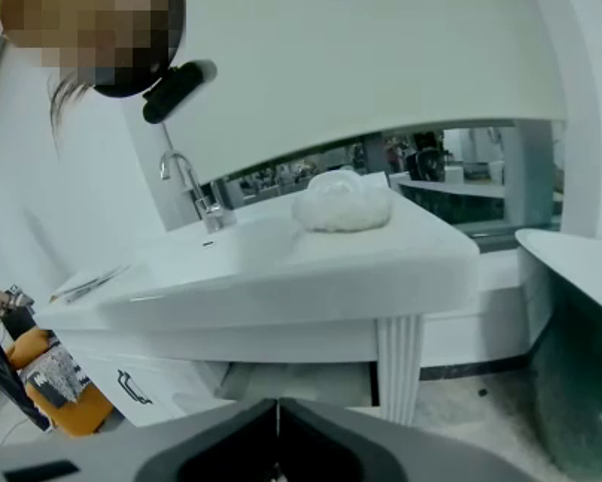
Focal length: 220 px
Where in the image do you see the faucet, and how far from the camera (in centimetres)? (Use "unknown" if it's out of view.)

(213, 215), 65.3 centimeters

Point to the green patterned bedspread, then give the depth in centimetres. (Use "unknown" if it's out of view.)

unknown

